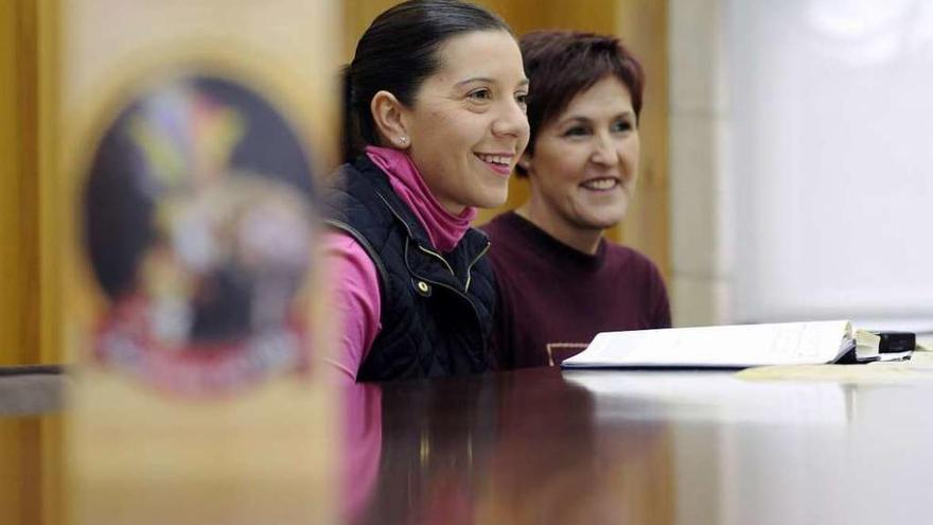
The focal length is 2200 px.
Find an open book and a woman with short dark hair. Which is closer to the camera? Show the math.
Open book: at (720, 346), depth: about 236.3 cm
Woman with short dark hair: at (573, 206), depth: about 336.7 cm
Depths: 236.3 < 336.7
Answer: open book
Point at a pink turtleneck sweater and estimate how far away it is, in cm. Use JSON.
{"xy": [363, 267], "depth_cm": 251.2}
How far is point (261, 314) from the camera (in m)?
1.091
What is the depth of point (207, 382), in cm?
108.8
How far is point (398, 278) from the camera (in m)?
2.570
